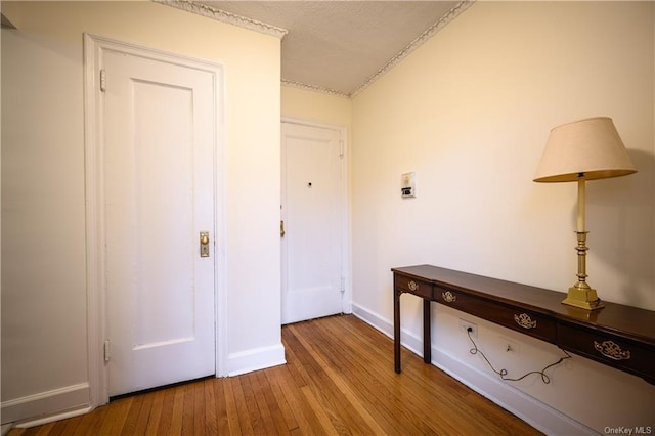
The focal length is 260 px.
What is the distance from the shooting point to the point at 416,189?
2.25 meters

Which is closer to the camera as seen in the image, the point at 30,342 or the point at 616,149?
the point at 616,149

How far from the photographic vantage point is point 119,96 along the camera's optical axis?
1659 mm

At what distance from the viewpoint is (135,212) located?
5.59 feet

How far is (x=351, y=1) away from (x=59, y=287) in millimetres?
2546

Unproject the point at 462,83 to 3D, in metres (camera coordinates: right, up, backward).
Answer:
(0.95, 0.95, -1.86)

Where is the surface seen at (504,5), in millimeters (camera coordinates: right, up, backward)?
(1062, 1278, -1591)

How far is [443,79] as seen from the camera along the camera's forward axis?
199 cm

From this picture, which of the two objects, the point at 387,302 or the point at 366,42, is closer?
the point at 366,42

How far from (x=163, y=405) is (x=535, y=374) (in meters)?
2.18

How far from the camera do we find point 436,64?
2051 mm

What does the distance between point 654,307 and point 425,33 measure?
85.3 inches

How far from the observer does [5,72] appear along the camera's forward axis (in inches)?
56.7

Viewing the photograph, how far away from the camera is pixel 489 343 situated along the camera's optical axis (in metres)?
1.69

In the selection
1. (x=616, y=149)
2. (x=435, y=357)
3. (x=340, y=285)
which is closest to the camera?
(x=616, y=149)

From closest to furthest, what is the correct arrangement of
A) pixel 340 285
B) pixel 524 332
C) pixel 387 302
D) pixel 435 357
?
pixel 524 332 → pixel 435 357 → pixel 387 302 → pixel 340 285

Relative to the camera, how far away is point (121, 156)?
65.6 inches

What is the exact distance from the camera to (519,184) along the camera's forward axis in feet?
5.08

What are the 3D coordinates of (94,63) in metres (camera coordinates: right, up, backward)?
(-1.41, 0.93, -1.60)

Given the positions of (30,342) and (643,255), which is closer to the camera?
(643,255)

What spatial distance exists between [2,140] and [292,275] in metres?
2.26

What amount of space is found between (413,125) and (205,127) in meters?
1.66

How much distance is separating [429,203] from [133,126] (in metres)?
2.16
